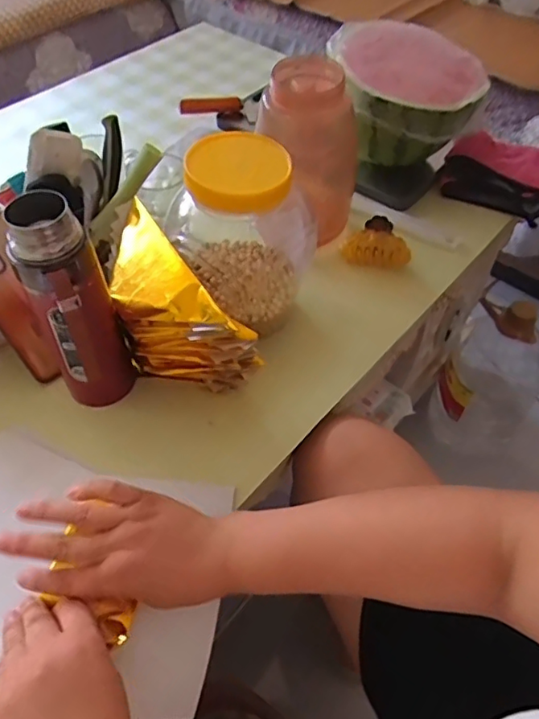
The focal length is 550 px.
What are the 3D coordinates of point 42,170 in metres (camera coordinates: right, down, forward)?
(-0.226, -0.189, 0.550)

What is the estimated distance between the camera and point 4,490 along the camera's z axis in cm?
49.1

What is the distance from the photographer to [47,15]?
4.330 feet

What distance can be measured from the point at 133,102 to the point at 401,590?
0.857m

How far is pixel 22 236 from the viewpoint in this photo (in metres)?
0.402

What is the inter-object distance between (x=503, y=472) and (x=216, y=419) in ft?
2.388

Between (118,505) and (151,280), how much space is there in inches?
7.96

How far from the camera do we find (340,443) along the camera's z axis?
0.514 meters

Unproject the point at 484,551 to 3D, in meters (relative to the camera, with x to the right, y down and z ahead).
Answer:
(0.138, 0.123, 0.354)

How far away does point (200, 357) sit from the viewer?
52.2 cm

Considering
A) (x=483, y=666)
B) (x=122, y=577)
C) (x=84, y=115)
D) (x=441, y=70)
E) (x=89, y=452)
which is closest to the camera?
(x=122, y=577)

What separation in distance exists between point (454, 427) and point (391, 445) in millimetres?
545

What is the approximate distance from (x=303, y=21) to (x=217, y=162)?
40.29 inches

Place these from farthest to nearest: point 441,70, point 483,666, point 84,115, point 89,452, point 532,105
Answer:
point 532,105 > point 84,115 > point 441,70 > point 89,452 > point 483,666

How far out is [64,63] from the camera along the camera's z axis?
1370 mm

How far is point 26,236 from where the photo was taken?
0.403 metres

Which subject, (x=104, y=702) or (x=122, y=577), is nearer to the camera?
(x=104, y=702)

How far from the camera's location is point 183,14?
1509 mm

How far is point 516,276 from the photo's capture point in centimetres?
132.6

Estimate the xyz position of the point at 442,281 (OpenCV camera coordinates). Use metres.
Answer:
(0.217, -0.097, 0.694)

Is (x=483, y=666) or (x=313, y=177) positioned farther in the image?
(x=313, y=177)

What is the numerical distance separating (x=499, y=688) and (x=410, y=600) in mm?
172

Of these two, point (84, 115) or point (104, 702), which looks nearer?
point (104, 702)
